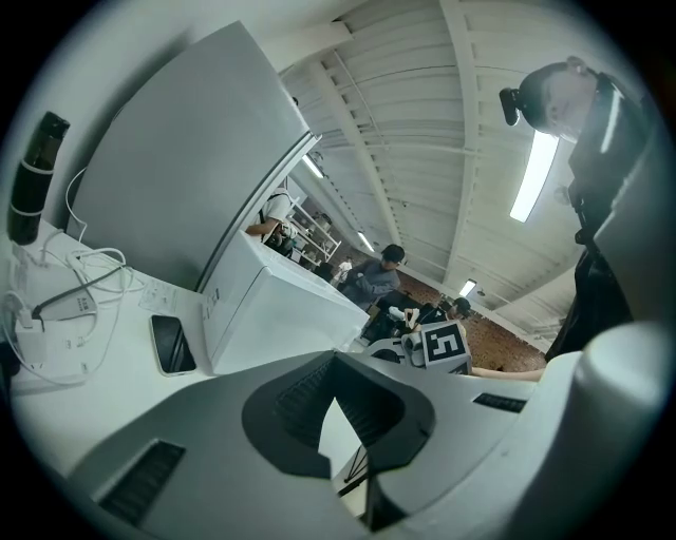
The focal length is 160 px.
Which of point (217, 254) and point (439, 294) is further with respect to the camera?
point (439, 294)

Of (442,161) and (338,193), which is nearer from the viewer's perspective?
(442,161)

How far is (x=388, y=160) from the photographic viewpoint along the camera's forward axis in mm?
2046

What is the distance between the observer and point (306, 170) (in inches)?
123.99

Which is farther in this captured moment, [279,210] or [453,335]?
[279,210]

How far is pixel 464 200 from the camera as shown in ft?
5.38

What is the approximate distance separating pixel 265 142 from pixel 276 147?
4.4cm

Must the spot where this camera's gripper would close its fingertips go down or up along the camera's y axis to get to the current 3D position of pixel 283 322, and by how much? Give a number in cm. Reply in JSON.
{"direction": "down", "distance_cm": 5.1}

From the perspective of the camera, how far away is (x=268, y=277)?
0.24 metres

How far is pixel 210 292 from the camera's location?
14.66 inches

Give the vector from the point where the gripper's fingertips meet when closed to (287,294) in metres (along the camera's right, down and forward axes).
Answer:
(-0.099, -0.010, 0.175)

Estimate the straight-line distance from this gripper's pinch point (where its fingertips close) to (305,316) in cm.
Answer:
25.5

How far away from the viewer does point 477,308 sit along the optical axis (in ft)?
11.91

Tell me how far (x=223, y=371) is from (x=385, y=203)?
10.923 feet

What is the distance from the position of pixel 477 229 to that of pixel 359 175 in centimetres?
225.1

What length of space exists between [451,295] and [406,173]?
3737 millimetres

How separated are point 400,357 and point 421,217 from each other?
3.21m

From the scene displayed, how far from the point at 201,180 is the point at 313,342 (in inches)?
22.73

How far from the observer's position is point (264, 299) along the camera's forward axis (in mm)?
254

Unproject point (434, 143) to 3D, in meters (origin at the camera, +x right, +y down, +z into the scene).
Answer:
(1.113, -1.462, 1.366)

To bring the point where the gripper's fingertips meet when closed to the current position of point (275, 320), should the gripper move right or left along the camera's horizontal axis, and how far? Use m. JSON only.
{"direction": "left", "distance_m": 0.128}

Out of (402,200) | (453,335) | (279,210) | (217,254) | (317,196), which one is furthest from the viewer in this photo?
(317,196)

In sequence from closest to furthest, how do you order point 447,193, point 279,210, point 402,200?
point 279,210 → point 447,193 → point 402,200

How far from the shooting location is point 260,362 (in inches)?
12.11

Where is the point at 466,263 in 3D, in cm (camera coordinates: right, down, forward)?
(285.3, -17.9, 296.5)

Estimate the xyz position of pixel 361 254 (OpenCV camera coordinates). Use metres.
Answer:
(0.704, -0.476, 4.538)

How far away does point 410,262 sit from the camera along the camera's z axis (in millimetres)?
4727
